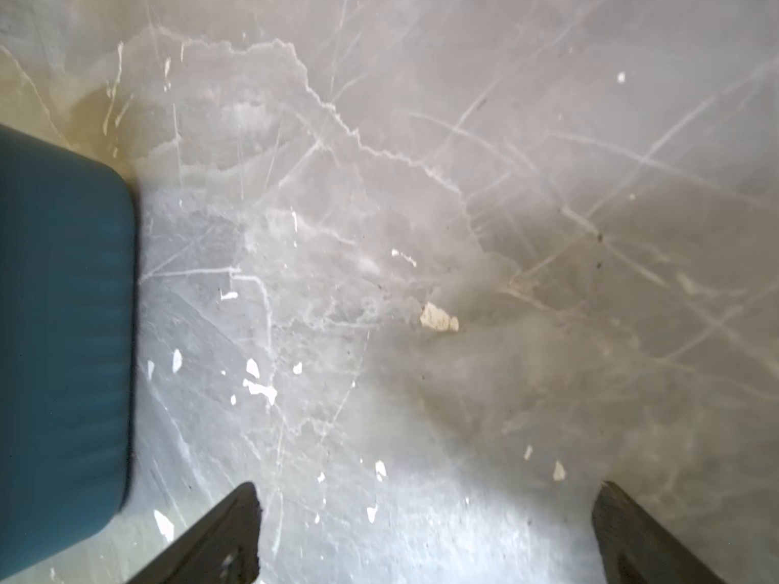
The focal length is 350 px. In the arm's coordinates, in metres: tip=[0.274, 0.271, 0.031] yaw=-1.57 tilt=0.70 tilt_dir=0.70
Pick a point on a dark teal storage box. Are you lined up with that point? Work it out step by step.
Dark teal storage box: at (25, 208)
Going straight down, the gripper lands at: (459, 467)
Gap right in the picture ~ -0.215 m
Gap up in the picture ~ 0.100 m
Picture right, in the arm's axes = (cos(yaw), sin(yaw)) = (cos(-1.57), sin(-1.57)) = (0.001, -1.000)
Picture up, in the arm's axes = (-sin(yaw), cos(yaw)) = (1.000, 0.001)
Move = gap right * picture right + gap up * picture up = -0.215 * (0.001, -1.000) + 0.100 * (1.000, 0.001) = (0.100, 0.215) m
New position = tip + move = (0.274, 0.271) + (0.100, 0.215) = (0.374, 0.486) m
Distance to move = sqrt(0.100**2 + 0.215**2) = 0.237 m
Lined up (within 0.02 m)? 0.237 >= 0.02, so no
